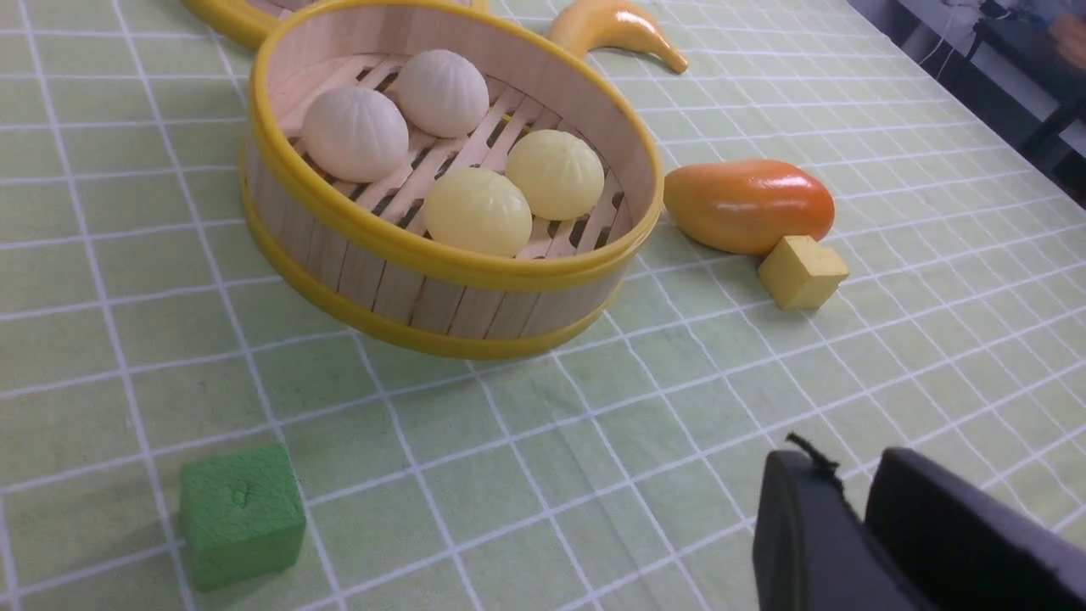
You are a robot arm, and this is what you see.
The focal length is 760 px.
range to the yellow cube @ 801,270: 487 mm
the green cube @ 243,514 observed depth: 260 mm
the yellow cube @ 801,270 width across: 49 mm
